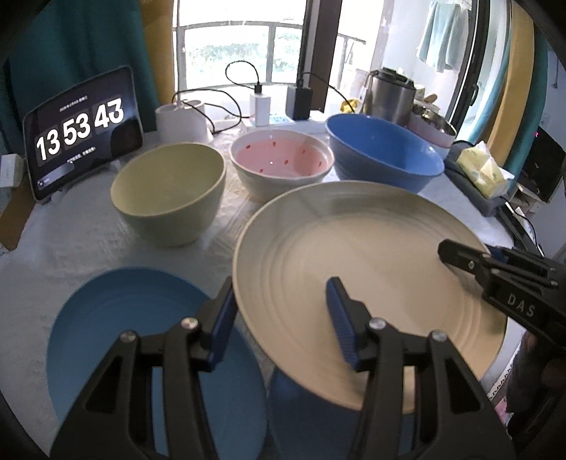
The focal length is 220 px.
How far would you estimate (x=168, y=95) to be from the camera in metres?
0.320

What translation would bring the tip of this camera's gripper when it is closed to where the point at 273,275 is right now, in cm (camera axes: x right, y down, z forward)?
(-0.5, -0.6, 0.2)

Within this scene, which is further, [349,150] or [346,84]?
[346,84]

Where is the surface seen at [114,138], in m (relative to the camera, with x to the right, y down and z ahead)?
(-0.288, -0.154, 0.265)

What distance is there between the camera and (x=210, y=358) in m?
0.065

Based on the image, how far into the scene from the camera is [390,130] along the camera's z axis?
287mm

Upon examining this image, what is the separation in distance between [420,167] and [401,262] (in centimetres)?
19.2

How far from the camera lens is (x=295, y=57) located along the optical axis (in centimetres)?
154.1

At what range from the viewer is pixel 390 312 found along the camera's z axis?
121mm

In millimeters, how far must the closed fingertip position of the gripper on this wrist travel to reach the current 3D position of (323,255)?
42

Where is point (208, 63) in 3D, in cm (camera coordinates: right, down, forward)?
(-61.4, -138.6, 135.1)

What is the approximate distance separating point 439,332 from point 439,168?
0.224 metres

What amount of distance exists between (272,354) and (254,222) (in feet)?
0.294

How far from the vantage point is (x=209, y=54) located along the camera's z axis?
1.293m

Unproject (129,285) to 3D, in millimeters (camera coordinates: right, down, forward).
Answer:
(-131, 49, 149)

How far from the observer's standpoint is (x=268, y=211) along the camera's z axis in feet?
0.520

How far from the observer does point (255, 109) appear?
0.333 m

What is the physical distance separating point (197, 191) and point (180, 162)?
0.041 meters

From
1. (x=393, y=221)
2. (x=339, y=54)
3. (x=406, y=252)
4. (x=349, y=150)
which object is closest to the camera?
(x=406, y=252)

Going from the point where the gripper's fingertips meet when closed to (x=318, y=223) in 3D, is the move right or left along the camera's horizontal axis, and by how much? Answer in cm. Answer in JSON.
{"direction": "right", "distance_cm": 3.0}

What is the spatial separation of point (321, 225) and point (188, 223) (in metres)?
0.109

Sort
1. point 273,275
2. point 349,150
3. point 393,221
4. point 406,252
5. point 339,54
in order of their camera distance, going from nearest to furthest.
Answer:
point 273,275
point 406,252
point 393,221
point 349,150
point 339,54

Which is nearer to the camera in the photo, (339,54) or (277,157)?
(277,157)

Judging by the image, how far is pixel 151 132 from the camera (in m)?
0.357

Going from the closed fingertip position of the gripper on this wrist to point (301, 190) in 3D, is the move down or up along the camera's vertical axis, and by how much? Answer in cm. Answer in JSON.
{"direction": "up", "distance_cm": 6.7}

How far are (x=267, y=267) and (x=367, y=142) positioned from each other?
0.274 meters
